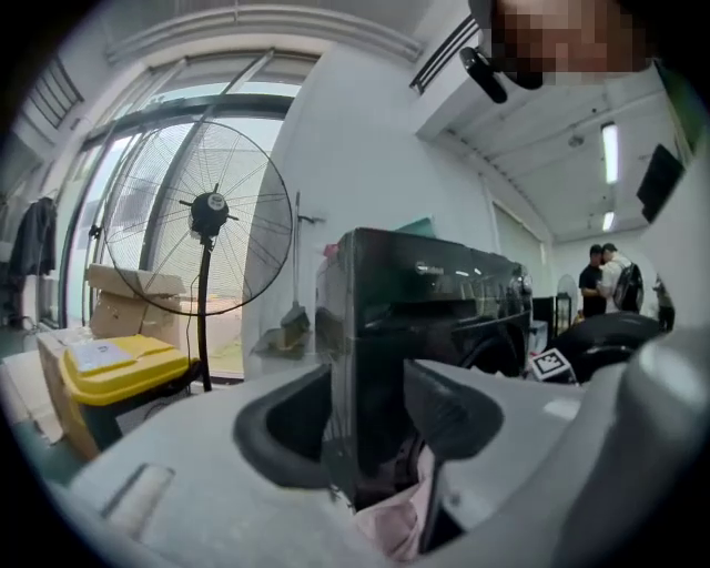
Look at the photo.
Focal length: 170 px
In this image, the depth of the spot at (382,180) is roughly 112.5 centimetres.
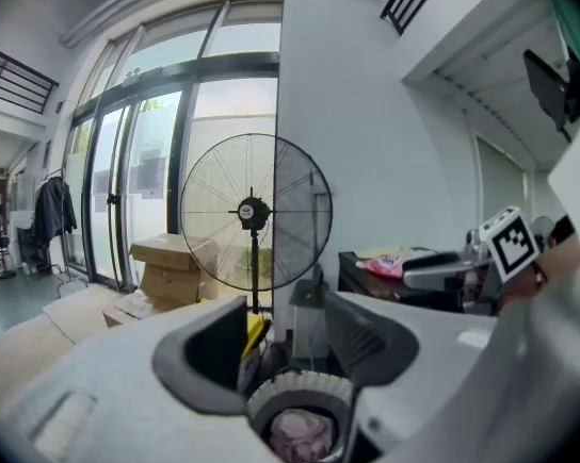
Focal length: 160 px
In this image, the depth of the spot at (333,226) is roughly 110.7 centimetres.
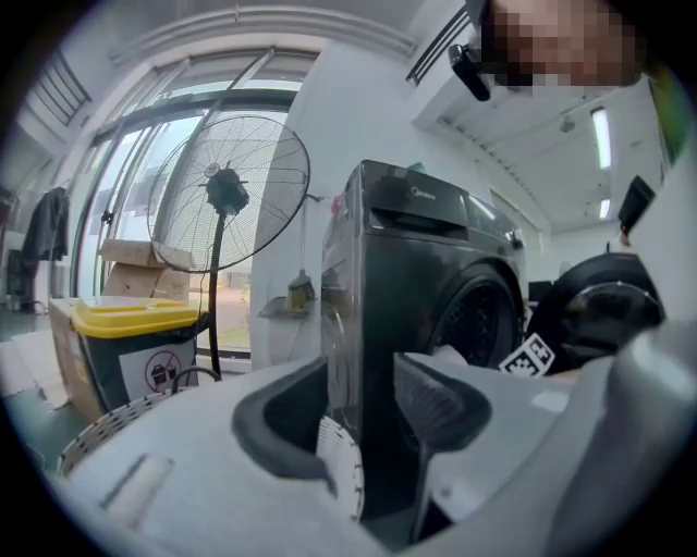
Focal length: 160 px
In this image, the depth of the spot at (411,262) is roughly 22.8 centimetres.
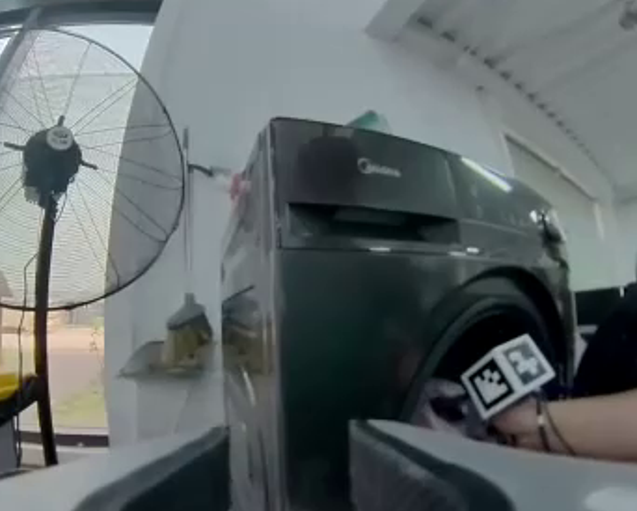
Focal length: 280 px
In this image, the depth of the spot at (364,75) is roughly 147.2 centimetres.
